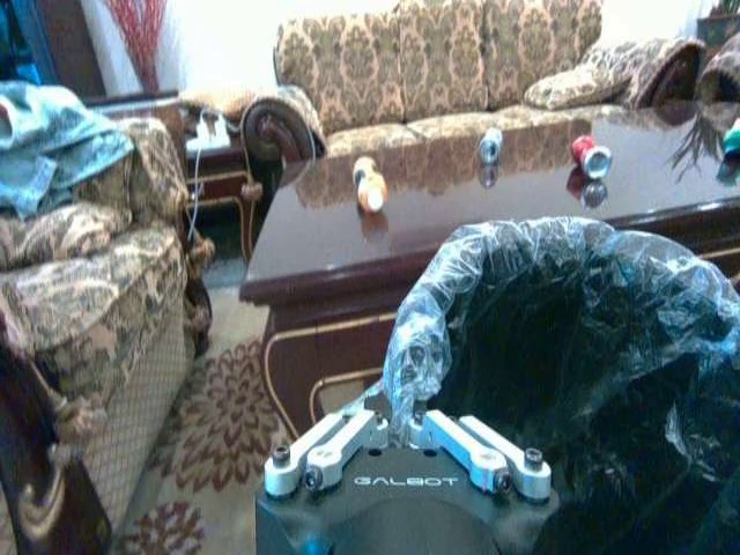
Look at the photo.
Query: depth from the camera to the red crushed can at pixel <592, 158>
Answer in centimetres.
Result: 87.3 centimetres
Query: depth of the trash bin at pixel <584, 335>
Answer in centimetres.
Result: 26.4 centimetres
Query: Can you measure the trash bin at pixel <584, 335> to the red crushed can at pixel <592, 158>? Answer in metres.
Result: 0.747 metres
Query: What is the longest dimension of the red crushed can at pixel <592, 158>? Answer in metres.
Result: 0.110 metres
